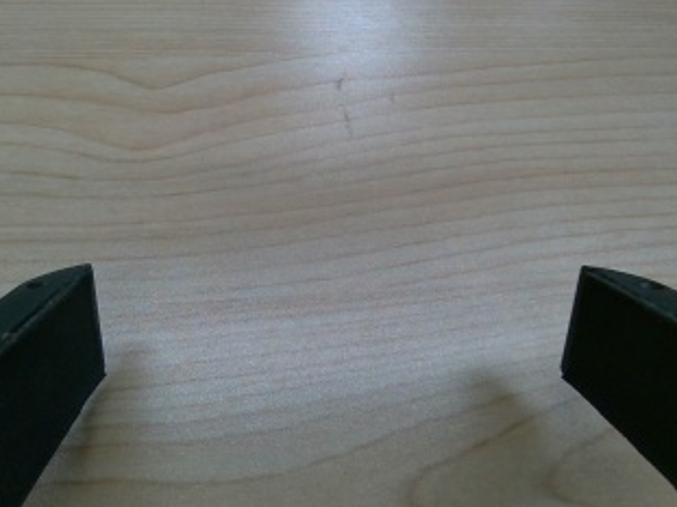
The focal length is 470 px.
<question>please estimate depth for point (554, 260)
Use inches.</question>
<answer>5.1 inches</answer>
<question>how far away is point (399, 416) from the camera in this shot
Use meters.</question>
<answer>0.103 meters</answer>
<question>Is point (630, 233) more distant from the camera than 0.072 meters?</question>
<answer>yep</answer>
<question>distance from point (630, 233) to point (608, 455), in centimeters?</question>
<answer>6.1 centimeters</answer>
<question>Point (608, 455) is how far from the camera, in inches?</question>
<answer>4.2 inches</answer>
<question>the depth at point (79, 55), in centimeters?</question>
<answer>14.4 centimeters</answer>
